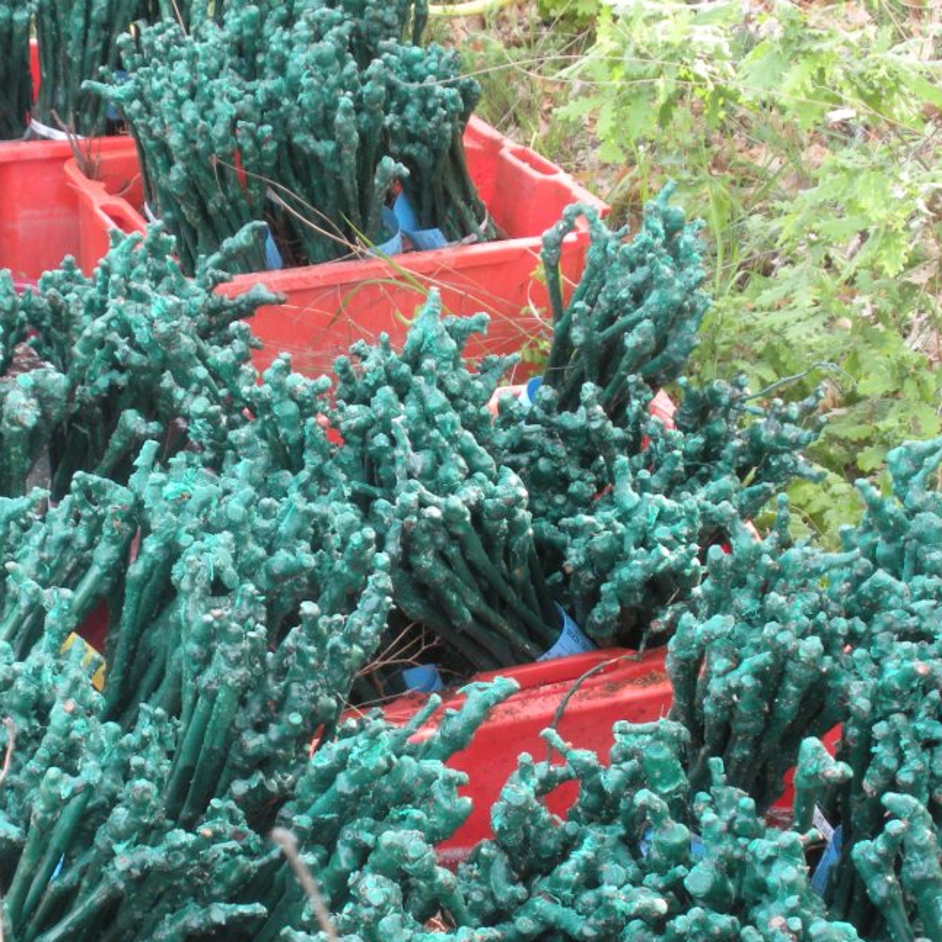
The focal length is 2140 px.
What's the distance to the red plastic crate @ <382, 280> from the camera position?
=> 1.70 meters
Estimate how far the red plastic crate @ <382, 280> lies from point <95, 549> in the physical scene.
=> 0.63 meters
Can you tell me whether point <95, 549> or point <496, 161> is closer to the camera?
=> point <95, 549>
